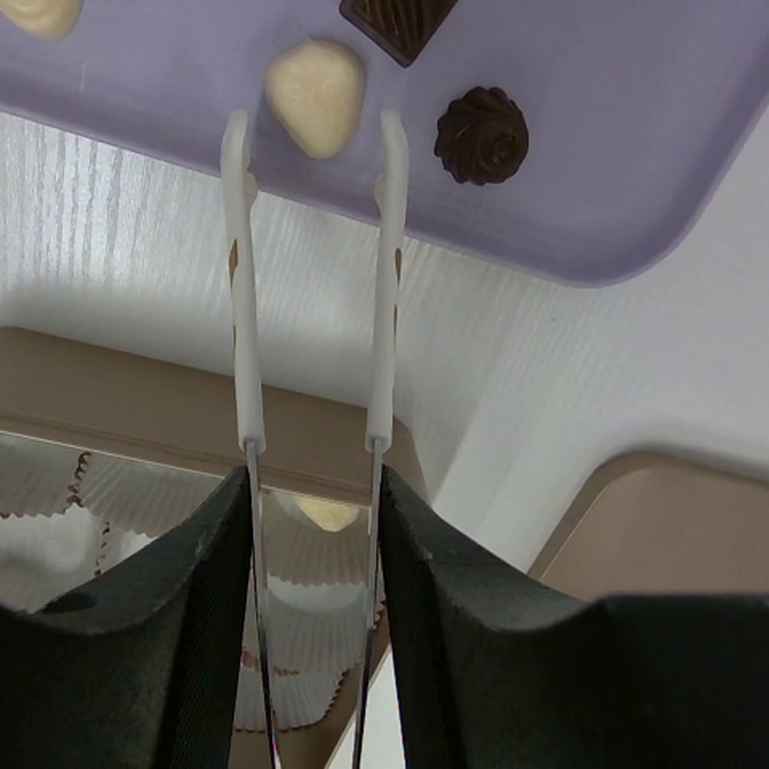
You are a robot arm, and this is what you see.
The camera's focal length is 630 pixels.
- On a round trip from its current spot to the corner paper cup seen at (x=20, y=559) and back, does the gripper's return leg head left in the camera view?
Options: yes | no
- no
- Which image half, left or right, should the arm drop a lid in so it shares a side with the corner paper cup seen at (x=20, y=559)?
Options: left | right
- left
